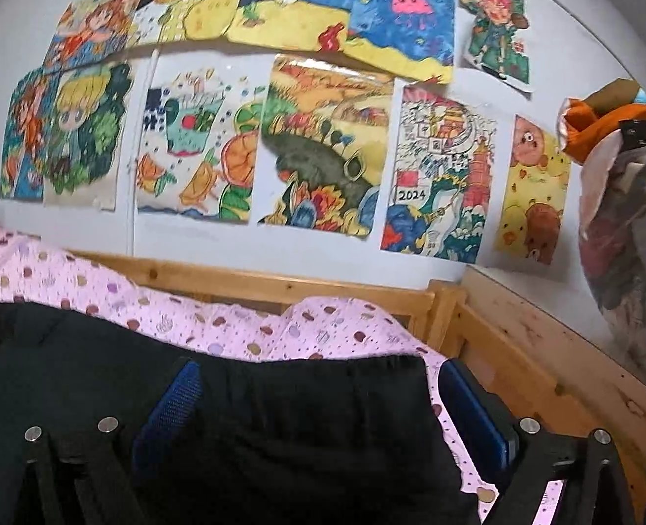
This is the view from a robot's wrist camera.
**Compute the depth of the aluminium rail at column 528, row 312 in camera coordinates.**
not visible

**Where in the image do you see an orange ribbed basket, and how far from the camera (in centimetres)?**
not visible

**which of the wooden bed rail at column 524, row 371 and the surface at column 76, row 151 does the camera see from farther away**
the surface at column 76, row 151

